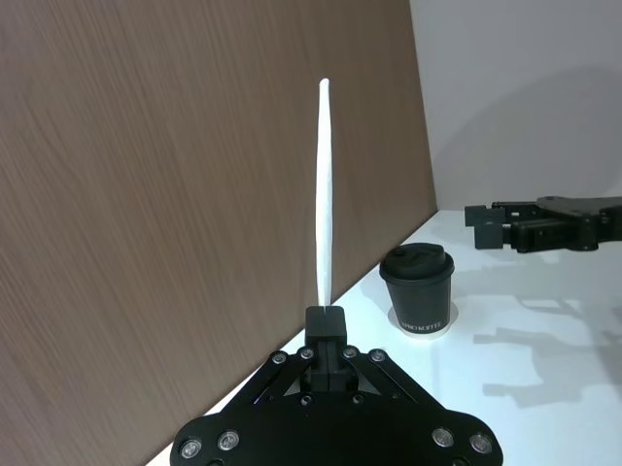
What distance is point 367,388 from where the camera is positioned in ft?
0.48

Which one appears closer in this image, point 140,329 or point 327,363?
point 327,363

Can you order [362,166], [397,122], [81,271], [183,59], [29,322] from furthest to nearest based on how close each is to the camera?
[397,122]
[362,166]
[183,59]
[81,271]
[29,322]

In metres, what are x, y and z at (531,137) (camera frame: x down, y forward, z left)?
(-0.181, 0.701, -0.409)

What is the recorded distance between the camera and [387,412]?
12.1cm

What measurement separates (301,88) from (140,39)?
227 mm

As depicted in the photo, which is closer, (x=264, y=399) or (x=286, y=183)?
(x=264, y=399)

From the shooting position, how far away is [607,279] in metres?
0.52

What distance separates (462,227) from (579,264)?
233 millimetres

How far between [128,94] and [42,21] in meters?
0.08

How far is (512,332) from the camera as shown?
18.33 inches

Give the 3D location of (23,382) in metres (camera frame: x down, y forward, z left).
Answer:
(0.125, 0.322, 0.243)

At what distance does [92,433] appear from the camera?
1.199 feet

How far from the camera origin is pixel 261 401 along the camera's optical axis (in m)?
0.14

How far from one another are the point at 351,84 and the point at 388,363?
0.55 m

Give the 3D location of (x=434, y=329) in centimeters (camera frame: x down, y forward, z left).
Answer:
(11.9, 48.0, -15.7)

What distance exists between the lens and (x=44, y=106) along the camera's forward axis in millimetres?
316

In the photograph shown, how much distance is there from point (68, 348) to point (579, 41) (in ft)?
2.65

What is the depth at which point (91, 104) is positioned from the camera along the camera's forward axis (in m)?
0.34

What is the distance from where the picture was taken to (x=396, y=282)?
1.486 ft

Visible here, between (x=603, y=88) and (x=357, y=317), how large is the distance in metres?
0.54

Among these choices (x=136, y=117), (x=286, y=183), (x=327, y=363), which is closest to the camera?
(x=327, y=363)

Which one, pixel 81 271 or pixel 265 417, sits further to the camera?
pixel 81 271
